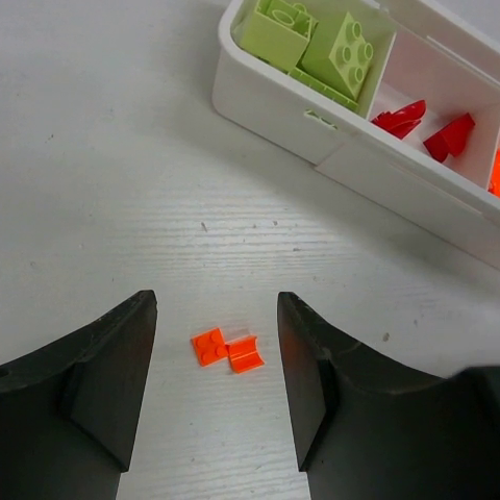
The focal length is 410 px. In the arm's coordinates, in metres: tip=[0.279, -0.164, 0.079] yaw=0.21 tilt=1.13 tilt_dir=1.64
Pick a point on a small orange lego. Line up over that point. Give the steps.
Small orange lego: at (208, 344)
Going straight down, the gripper lands at: (188, 315)
Gap right in the image ≈ 0.010 m
Gap up in the image ≈ -0.015 m
Image right, in the arm's axes = (cos(yaw), sin(yaw)) = (cos(0.21), sin(0.21)) = (0.978, 0.208)
Image up, in the arm's axes = (-sin(yaw), cos(yaw)) = (-0.208, 0.978)
Move = gap right × image right + gap up × image up = 0.010 × (0.978, 0.208) + (-0.015) × (-0.208, 0.978) = (0.013, -0.013) m
Target = tip + move = (0.279, -0.164) + (0.013, -0.013) = (0.292, -0.177) m
Distance to move = √(0.013² + (-0.013)²) = 0.018 m
Lined up already (within 0.02 m)? 0.018 < 0.02, so yes
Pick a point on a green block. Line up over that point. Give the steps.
Green block: at (338, 54)
Going straight down, the gripper lands at: (188, 315)
Gap right in the image ≈ 0.069 m
Gap up in the image ≈ 0.136 m
Image right, in the arm's axes = (cos(yaw), sin(yaw)) = (cos(0.21), sin(0.21)) = (0.978, 0.208)
Image up, in the arm's axes = (-sin(yaw), cos(yaw)) = (-0.208, 0.978)
Move = gap right × image right + gap up × image up = 0.069 × (0.978, 0.208) + 0.136 × (-0.208, 0.978) = (0.039, 0.147) m
Target = tip + move = (0.279, -0.164) + (0.039, 0.147) = (0.318, -0.017) m
Distance to move = √(0.039² + 0.147²) = 0.152 m
Lined up already (within 0.02 m)? 0.152 ≥ 0.02, so no
